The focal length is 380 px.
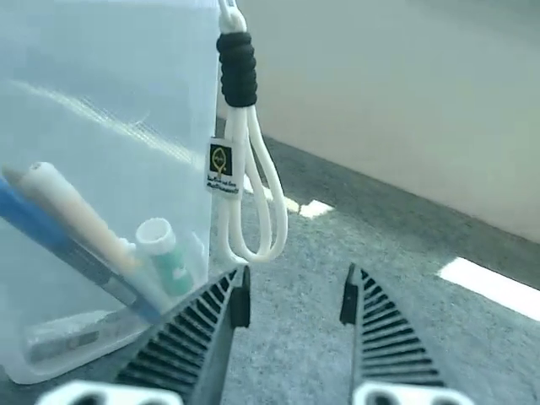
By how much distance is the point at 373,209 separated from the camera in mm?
443

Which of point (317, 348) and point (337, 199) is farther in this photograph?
point (337, 199)

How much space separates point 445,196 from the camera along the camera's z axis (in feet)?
1.585

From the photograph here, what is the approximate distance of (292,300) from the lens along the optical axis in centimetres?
31.0

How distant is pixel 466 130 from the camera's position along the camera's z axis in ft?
1.417

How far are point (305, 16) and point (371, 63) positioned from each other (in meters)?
0.088

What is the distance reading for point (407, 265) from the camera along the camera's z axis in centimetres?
38.1

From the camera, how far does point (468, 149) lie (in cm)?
44.2

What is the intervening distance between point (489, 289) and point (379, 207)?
0.140 metres

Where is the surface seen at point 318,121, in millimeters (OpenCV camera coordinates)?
(49, -103, 479)

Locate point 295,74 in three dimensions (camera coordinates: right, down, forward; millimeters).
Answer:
(19, -153, 455)

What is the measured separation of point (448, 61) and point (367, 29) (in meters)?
0.091

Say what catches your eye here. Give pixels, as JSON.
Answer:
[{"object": "white pen", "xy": [77, 215]}, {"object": "small green-and-white tube", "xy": [164, 254]}, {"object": "pouch", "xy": [102, 126]}, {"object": "blue pen", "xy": [51, 240]}]

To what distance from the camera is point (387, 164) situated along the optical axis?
1.584 feet

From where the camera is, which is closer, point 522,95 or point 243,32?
point 243,32

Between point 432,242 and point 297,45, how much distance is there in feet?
0.883

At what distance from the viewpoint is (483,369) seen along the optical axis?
1.004 feet

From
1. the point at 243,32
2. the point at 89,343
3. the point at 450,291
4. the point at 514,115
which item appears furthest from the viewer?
the point at 514,115
